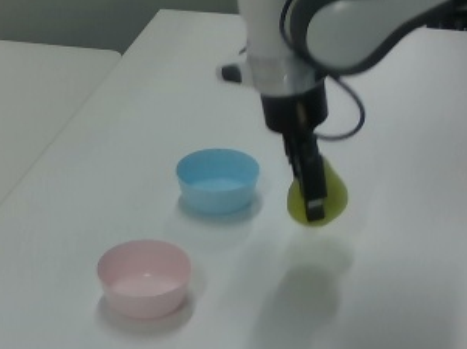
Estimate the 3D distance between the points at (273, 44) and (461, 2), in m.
0.216
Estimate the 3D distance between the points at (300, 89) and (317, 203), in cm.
15.4
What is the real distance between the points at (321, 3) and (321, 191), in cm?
26.9
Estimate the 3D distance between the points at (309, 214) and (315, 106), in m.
0.142
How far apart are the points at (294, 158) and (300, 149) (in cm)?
2.6
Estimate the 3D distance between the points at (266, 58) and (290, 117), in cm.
7.9
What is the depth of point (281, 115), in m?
1.090
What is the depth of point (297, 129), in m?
1.095
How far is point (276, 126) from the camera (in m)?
1.105
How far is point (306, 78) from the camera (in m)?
1.053
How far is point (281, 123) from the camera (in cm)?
109.7
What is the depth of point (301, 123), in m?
1.089
